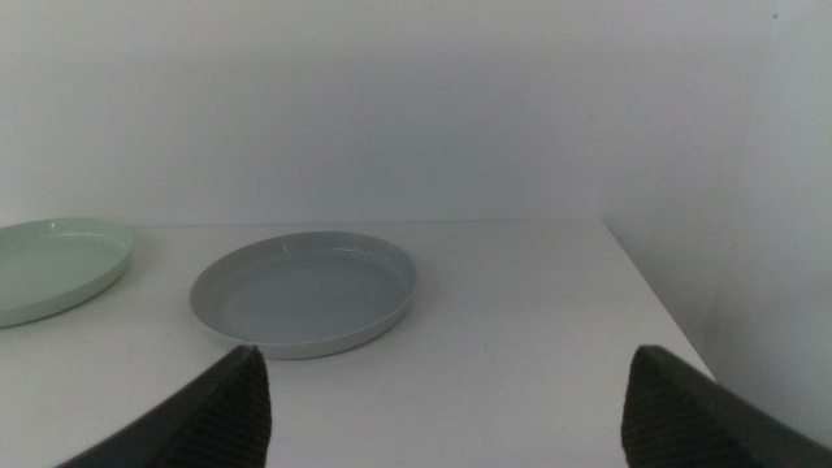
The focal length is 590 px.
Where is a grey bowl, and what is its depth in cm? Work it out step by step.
Location: (306, 293)
Edges: (190, 295), (412, 295)
Span in pixels = 412 − 190 = 222 px
True span ≈ 18.2 cm
Depth = focal length × true span / span in pixels = 590 × 18.2 / 222 = 48.4 cm
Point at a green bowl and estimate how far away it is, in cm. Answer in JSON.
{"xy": [53, 265], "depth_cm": 57.7}
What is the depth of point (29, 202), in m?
0.638
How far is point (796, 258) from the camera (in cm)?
52.7
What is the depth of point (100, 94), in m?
0.588
